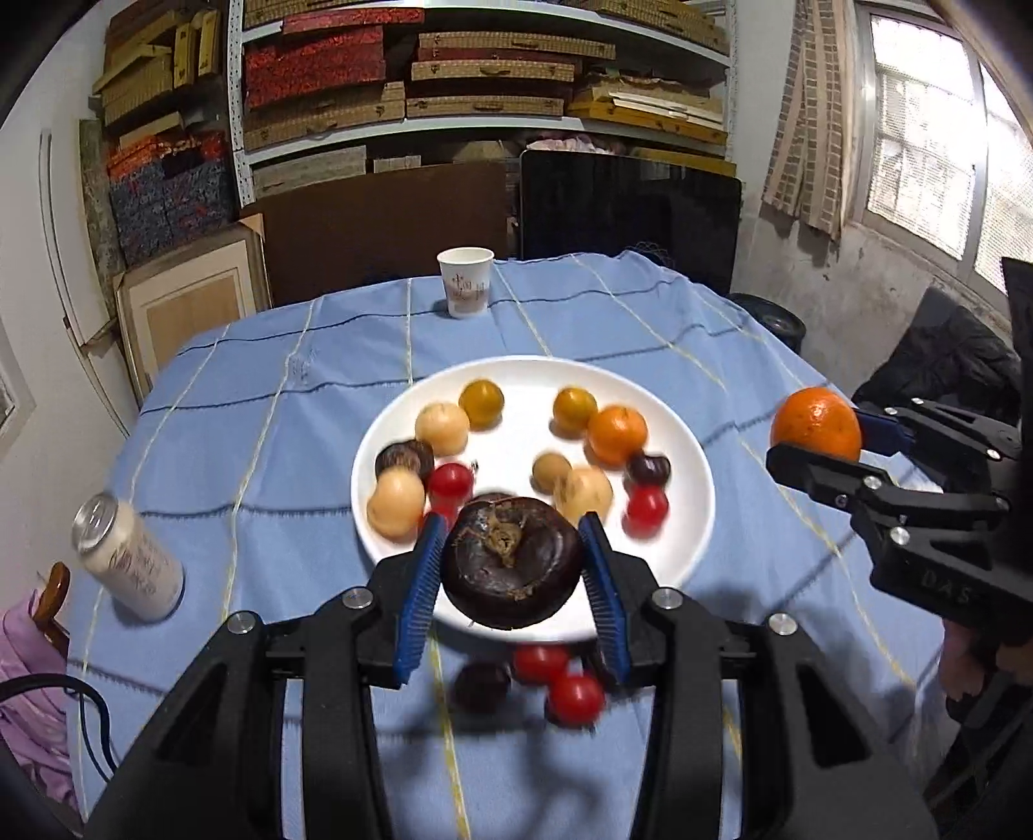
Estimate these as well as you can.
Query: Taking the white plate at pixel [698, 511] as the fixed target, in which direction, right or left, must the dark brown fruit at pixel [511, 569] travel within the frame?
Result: right
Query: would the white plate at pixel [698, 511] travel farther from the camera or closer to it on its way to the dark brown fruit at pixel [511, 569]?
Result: closer
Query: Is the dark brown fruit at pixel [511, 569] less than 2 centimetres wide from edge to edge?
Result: nope
